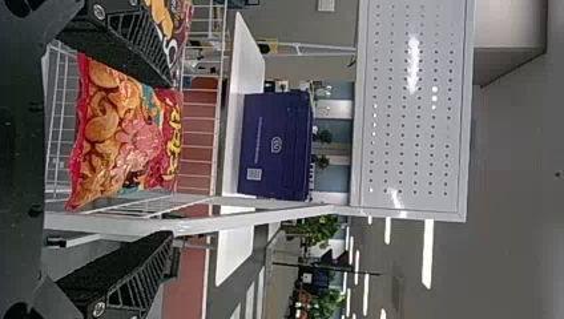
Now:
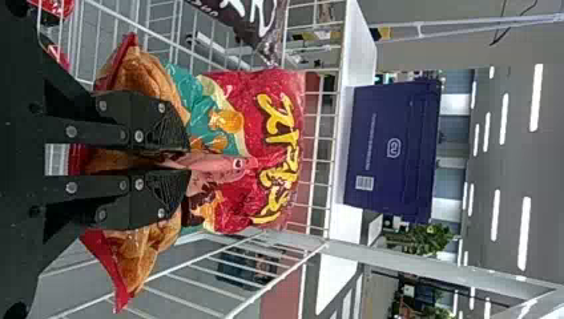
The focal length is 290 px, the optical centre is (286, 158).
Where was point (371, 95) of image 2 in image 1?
[258, 101]
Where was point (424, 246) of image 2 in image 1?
[318, 235]
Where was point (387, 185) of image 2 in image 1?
[272, 175]
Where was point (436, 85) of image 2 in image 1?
[306, 96]
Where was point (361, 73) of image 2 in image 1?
[250, 82]
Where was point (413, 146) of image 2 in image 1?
[290, 144]
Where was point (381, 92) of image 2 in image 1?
[264, 99]
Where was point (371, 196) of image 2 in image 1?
[260, 184]
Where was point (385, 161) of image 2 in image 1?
[269, 155]
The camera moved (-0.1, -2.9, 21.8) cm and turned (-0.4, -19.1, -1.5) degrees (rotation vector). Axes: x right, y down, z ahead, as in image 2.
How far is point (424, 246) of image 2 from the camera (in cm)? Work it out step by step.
Match in image 1: (318, 235)
Lens distortion: small
With the camera's turn undone = (318, 235) rotated by (0.4, 19.1, 1.5) degrees = (421, 243)
Shift in x = 421 - 424 = -3 px, too small to triangulate
Estimated depth: about 733.6 cm
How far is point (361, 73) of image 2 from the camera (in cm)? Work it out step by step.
Match in image 1: (250, 82)
Lens distortion: small
With the camera's turn undone = (250, 82) rotated by (0.4, 19.1, 1.5) degrees = (350, 79)
Shift in x = 350 - 361 = -11 px
Pixels from centre = 350 - 286 = 64 px
Depth = (focal length * move right - pixels from centre * move ahead) / shift = (290 * (-0.1) - 64 * 21.8) / (-11) = (-29 - 1395.2) / (-11) = -1424.2 / (-11) = 129.5 cm
